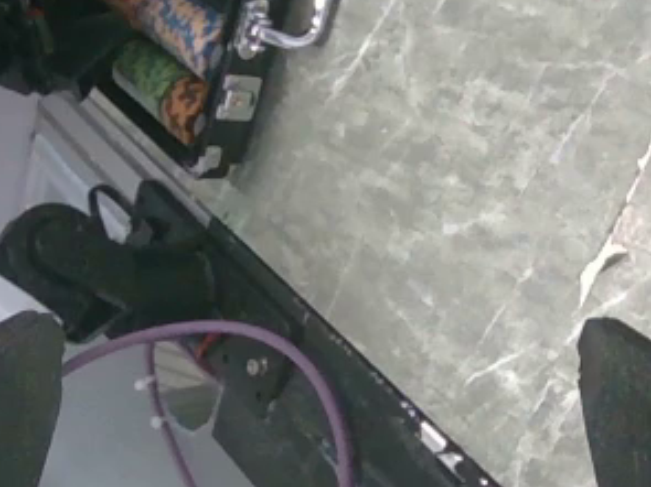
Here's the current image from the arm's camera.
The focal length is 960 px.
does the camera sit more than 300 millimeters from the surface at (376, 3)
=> yes
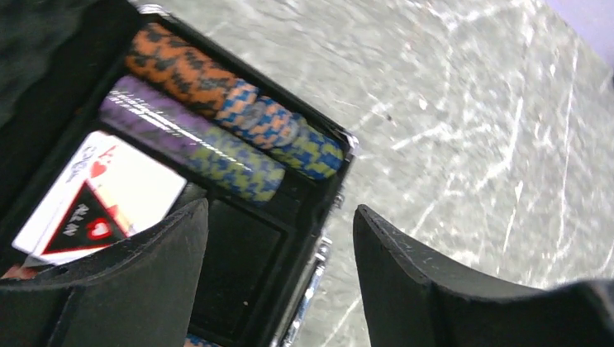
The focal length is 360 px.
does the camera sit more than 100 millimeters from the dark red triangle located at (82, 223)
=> yes
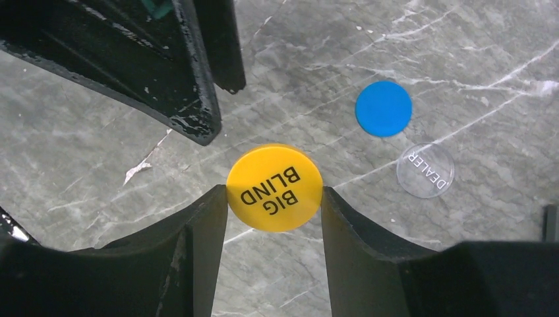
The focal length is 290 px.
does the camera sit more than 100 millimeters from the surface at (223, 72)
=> yes
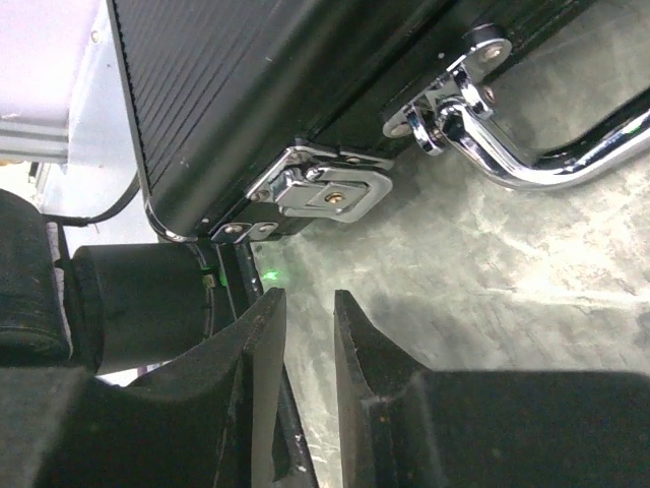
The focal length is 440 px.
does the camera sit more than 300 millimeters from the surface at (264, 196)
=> no
